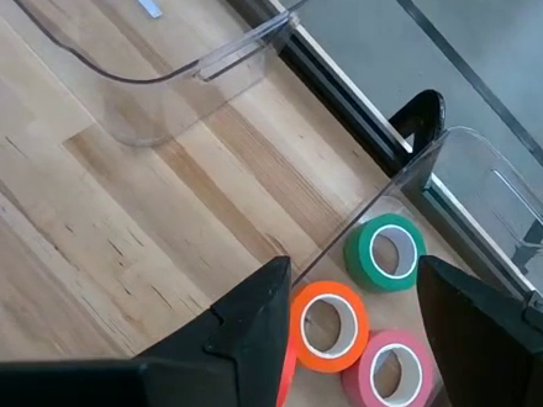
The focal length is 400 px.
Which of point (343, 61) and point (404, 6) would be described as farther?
point (404, 6)

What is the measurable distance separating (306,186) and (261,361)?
262mm

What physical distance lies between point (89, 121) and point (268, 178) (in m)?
0.134

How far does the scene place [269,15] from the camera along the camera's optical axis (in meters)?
0.352

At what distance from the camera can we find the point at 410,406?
10.51 inches

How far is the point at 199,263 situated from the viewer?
29.1 cm

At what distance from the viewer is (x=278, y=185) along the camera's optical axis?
12.76 inches

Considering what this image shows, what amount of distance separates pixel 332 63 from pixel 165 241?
0.704 feet

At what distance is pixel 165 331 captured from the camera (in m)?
0.274

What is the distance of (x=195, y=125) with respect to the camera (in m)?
0.321

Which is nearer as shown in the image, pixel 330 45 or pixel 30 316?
pixel 30 316

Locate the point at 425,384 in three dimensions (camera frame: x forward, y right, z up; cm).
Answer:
(27.5, 11.1, -13.1)

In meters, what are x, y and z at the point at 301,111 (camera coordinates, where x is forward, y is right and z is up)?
(0.349, 0.027, 0.080)

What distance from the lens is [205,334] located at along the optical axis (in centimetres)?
6.6

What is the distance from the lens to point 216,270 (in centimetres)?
29.3

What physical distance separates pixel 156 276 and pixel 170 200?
0.055 metres

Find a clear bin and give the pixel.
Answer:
(501, 190)
